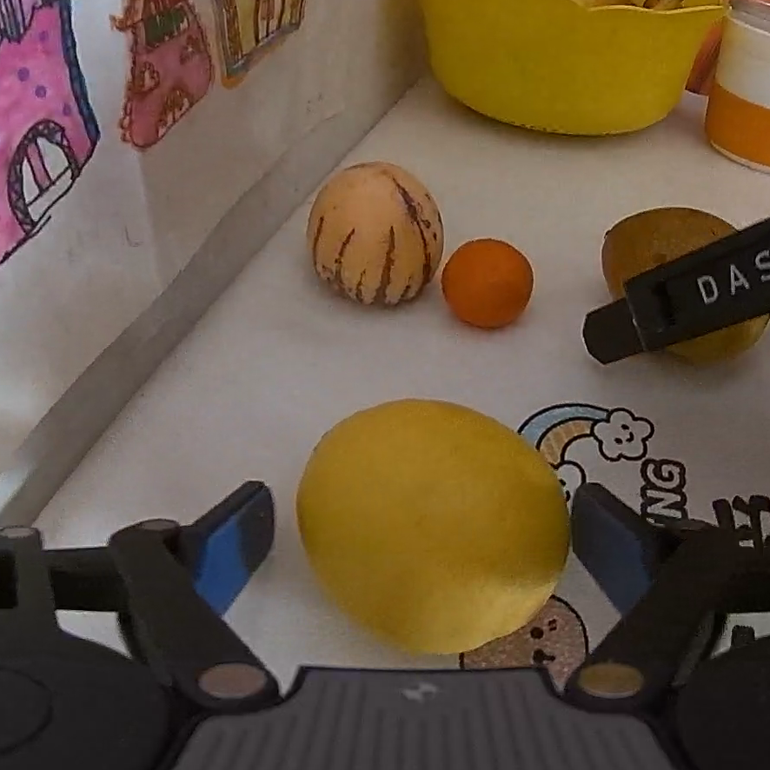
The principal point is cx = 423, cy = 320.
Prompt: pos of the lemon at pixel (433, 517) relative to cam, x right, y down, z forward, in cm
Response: (0.2, 3.3, 11.7)

